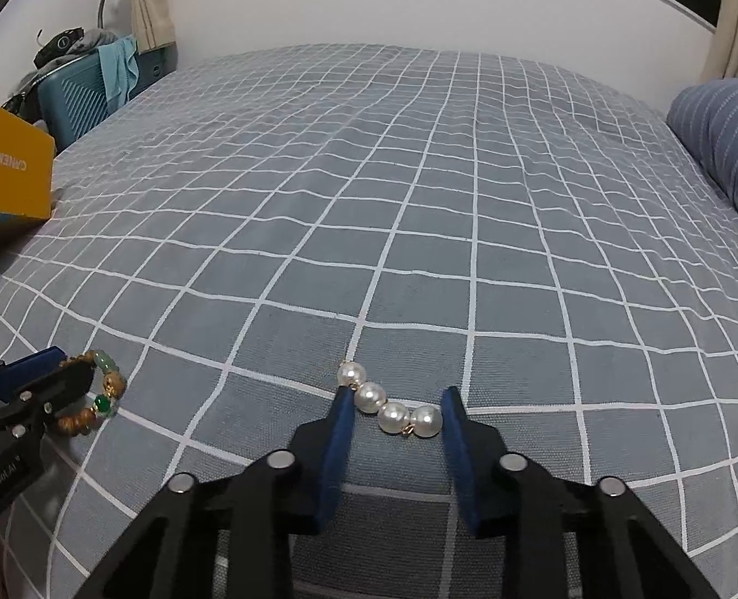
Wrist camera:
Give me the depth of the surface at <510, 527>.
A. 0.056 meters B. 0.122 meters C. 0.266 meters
A
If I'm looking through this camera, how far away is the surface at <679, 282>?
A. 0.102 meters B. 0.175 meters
B
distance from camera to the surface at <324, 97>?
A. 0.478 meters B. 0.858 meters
A
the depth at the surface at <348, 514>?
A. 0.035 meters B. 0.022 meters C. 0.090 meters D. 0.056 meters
C
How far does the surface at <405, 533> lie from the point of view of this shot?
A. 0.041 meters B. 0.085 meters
B
